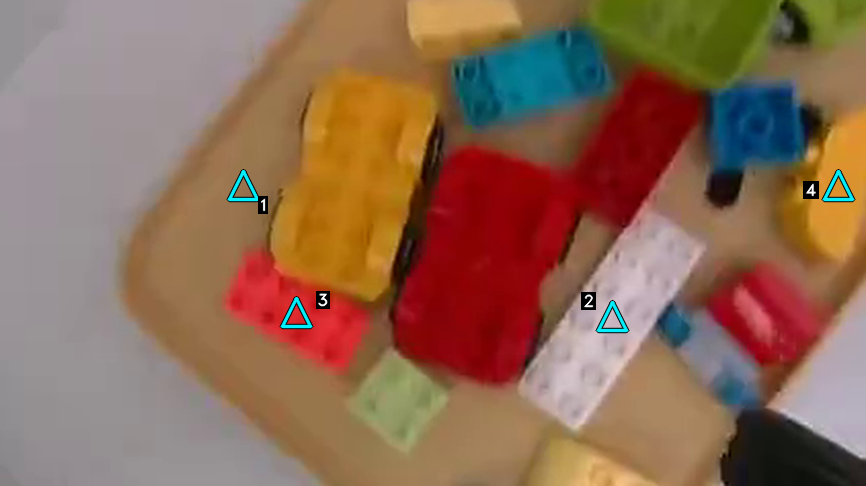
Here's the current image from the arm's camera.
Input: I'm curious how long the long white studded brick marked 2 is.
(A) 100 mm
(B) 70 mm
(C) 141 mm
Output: (A)
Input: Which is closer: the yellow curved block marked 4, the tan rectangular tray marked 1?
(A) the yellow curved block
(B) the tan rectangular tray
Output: (A)
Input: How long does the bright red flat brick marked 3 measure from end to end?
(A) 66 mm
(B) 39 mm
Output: (A)
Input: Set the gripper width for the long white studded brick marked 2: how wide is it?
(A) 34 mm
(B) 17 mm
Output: (A)
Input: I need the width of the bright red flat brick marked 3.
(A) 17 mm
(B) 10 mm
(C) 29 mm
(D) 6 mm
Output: (C)
